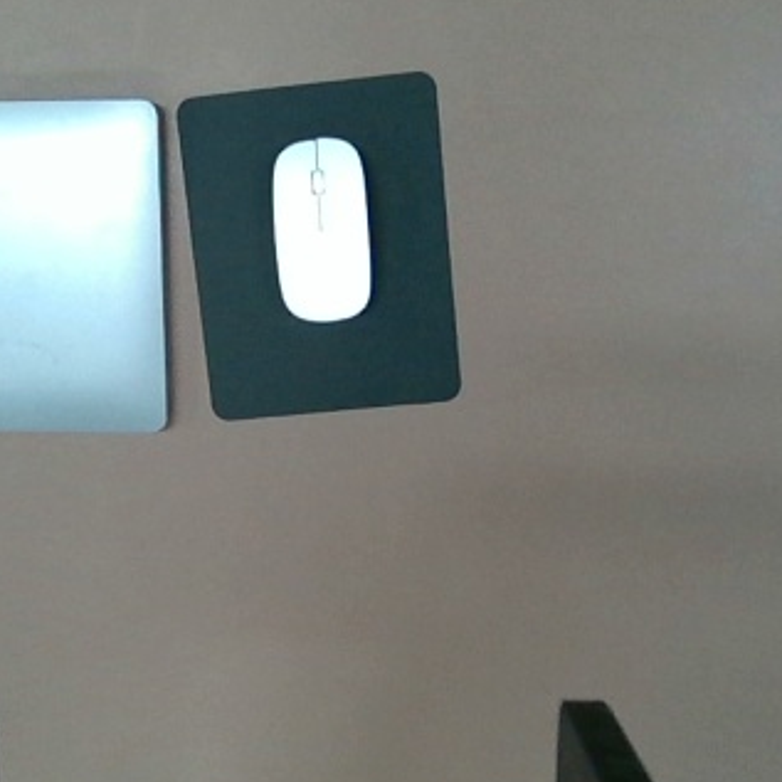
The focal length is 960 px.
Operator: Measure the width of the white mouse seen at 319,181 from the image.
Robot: Around 5.9 cm.
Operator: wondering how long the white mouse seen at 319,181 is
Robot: Around 11.4 cm.
